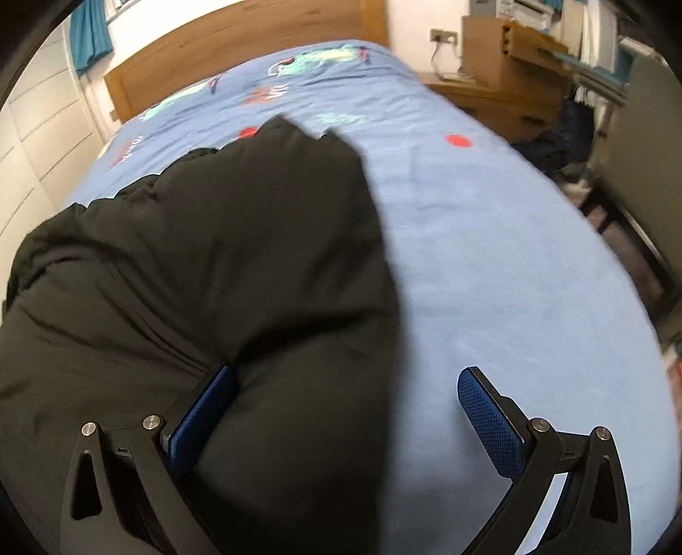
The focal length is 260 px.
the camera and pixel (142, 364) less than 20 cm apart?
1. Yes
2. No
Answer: 1. Yes
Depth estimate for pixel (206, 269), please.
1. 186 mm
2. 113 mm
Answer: 2. 113 mm
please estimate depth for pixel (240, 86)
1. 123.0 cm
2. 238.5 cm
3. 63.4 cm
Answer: 3. 63.4 cm
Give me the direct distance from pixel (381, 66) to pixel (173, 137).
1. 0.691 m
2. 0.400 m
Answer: 1. 0.691 m
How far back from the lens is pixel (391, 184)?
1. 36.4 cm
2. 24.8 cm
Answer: 2. 24.8 cm
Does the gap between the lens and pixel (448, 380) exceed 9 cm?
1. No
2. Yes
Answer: 2. Yes
